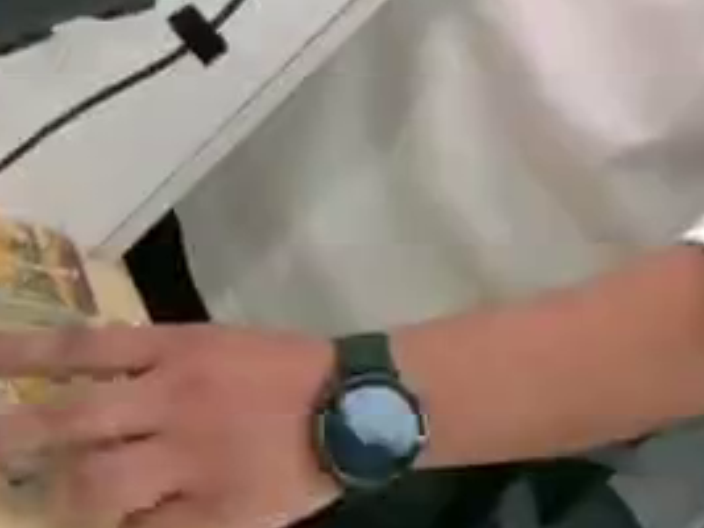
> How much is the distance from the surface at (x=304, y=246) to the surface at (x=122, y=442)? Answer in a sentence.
The vector from the surface at (x=304, y=246) to the surface at (x=122, y=442) has a length of 26.2 cm.
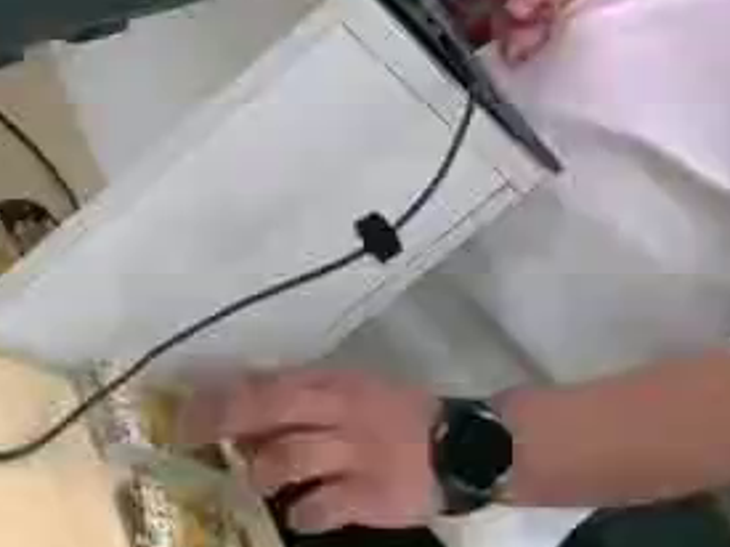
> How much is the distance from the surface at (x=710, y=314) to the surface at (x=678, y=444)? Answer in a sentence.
The vector from the surface at (x=710, y=314) to the surface at (x=678, y=444) has a length of 13.7 cm.
